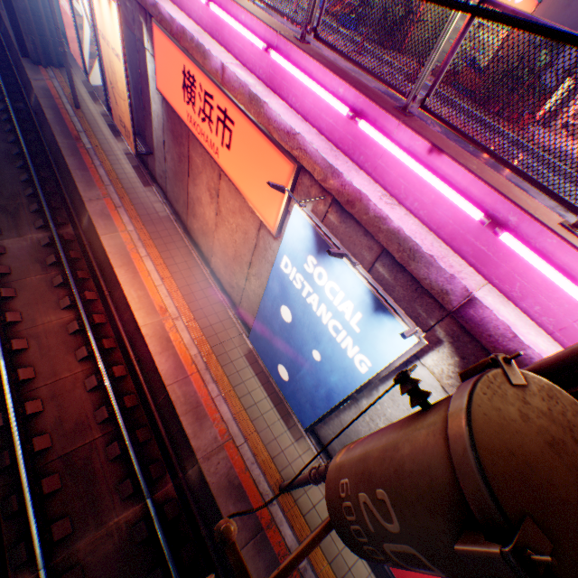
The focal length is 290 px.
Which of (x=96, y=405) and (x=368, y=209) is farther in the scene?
(x=96, y=405)

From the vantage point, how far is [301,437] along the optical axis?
25.6ft

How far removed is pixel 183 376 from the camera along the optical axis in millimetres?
7949

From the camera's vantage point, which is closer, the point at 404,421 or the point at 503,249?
the point at 404,421

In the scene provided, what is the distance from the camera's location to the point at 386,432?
182 centimetres

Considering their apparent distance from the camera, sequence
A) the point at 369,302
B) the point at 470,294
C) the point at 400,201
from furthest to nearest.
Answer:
the point at 400,201
the point at 369,302
the point at 470,294

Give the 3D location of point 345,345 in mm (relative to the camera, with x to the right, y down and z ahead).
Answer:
(883, 883, 4523)

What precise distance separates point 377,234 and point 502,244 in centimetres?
141

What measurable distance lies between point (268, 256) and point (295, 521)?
242 inches

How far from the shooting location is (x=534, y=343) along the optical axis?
2.97m

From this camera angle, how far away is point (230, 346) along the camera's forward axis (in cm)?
885

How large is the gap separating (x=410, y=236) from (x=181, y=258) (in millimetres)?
8680

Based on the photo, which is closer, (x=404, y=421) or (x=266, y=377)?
(x=404, y=421)

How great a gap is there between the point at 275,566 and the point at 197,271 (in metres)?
8.24

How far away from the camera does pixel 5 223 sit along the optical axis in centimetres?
1073

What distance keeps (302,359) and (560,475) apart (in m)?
4.74

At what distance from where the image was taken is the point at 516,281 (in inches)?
130

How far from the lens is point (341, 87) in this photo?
430 cm

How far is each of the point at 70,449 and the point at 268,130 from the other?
8.85m

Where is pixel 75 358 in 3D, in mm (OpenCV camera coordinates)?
(-6363, 2058, 8609)

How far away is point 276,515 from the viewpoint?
261 inches

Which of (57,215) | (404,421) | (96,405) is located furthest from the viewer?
(57,215)

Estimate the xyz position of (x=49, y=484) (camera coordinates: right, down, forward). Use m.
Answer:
(-5.56, 4.54, 6.70)
